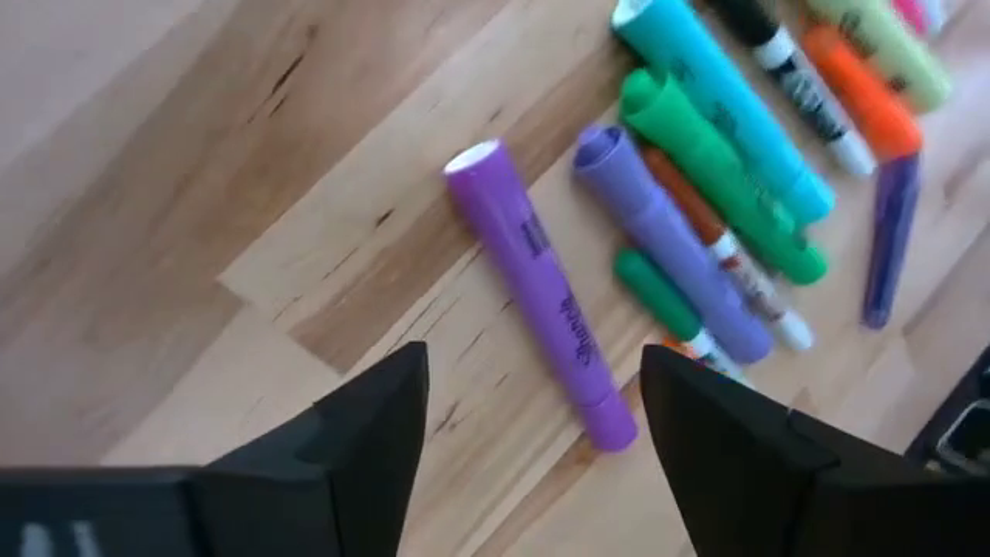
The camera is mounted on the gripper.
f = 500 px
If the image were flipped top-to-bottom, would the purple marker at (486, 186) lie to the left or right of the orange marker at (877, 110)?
Left
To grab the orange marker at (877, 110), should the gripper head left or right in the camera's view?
Right
